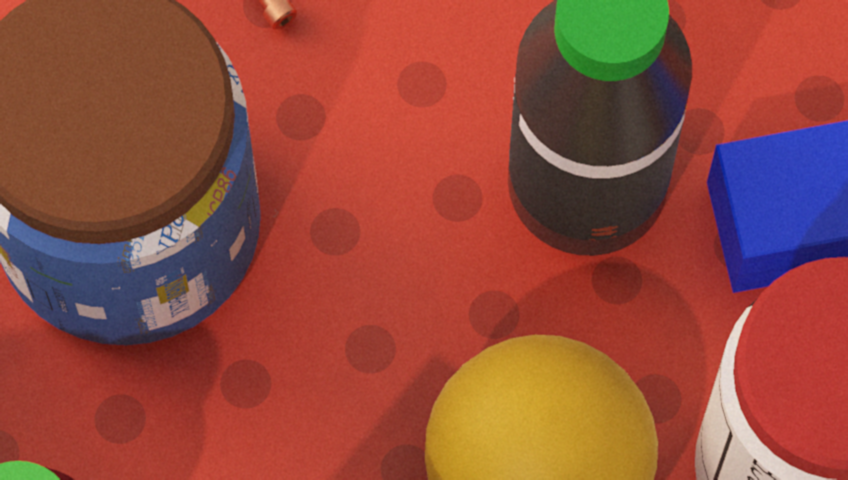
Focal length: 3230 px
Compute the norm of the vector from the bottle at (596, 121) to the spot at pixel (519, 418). 8.5 cm.
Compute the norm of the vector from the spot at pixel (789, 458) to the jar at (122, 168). 19.6 cm.
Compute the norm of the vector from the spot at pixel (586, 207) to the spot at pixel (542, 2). 9.5 cm.
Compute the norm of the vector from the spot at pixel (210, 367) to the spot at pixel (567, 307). 10.9 cm.
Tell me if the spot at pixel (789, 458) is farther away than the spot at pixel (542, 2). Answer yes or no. No.
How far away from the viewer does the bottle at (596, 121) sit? 88.2 cm.
